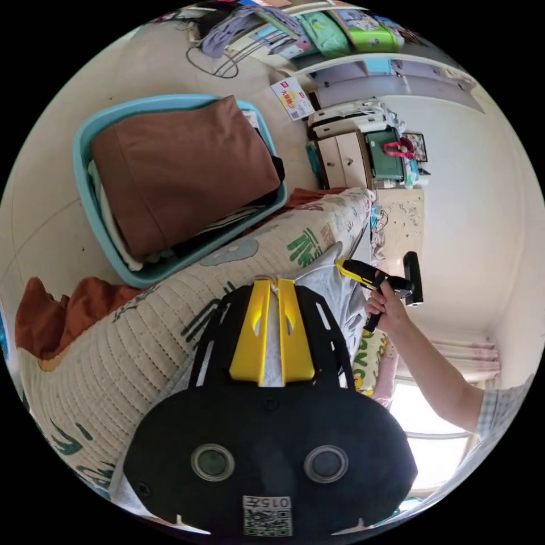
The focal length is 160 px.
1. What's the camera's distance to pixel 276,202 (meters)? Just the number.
0.478
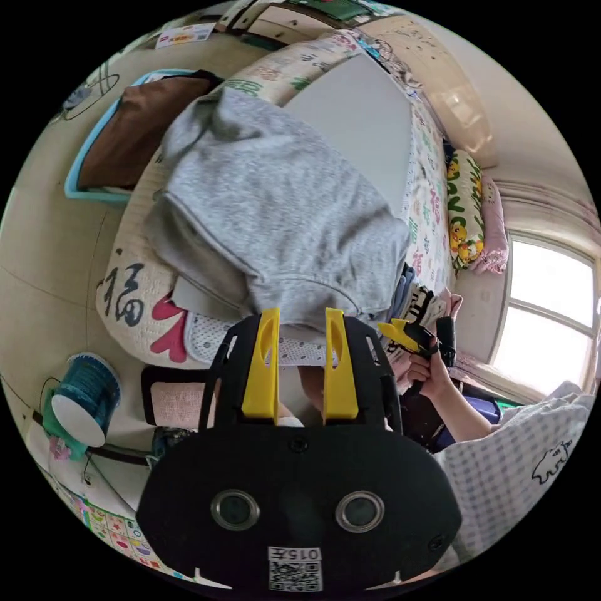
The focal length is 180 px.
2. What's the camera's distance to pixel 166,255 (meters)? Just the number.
0.188
